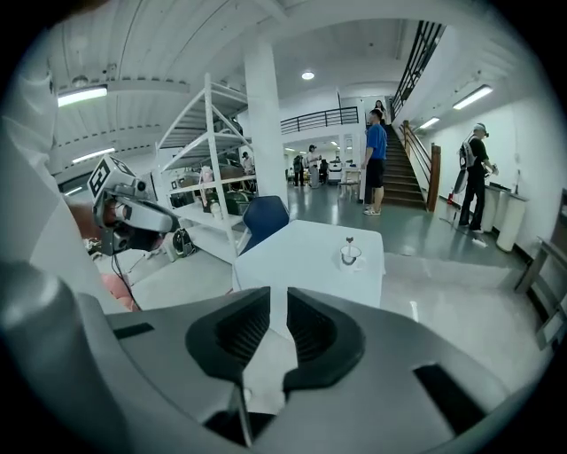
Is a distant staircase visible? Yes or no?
yes
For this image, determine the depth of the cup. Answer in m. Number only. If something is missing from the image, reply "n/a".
0.46
